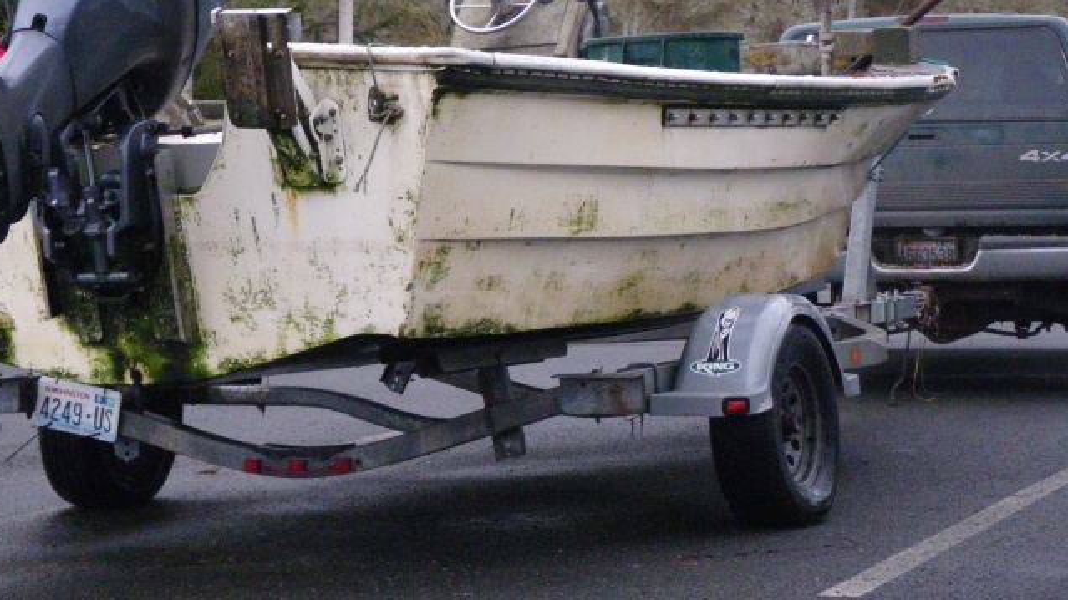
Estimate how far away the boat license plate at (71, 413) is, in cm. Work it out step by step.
Edge pixels: (36, 401), (119, 417)
Actual span ≈ 26.3 cm
Span in the image = √((119 - 36)² + (417 - 401)²) = 85 px
Focal length ≈ 2970 px
Depth = focal length × actual span / span in the image = 2970 × 26.3 / 85 = 919.0 cm
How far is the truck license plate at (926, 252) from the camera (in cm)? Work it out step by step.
Edge pixels: (893, 252), (959, 252)
Actual span ≈ 31.7 cm
Span in the image = 959 - 893 = 66 px
Depth = focal length × actual span / span in the image = 2970 × 31.7 / 66 = 1426.5 cm
